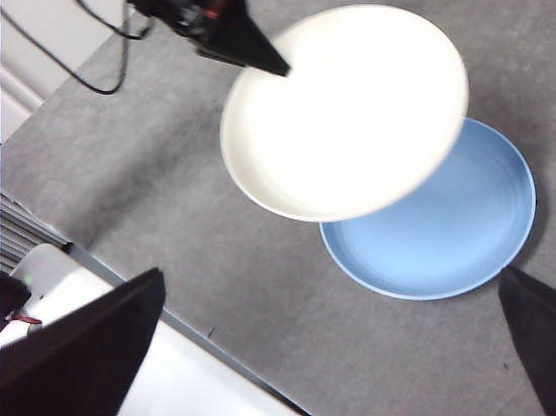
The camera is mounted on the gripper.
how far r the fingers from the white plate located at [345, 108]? I estimate 26.0 centimeters.
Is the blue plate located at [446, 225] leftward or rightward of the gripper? Should be right.
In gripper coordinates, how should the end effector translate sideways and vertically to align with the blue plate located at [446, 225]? The gripper should go 10.7 centimeters right and 13.0 centimeters down.
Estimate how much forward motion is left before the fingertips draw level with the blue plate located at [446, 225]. Approx. 27.6 centimeters.
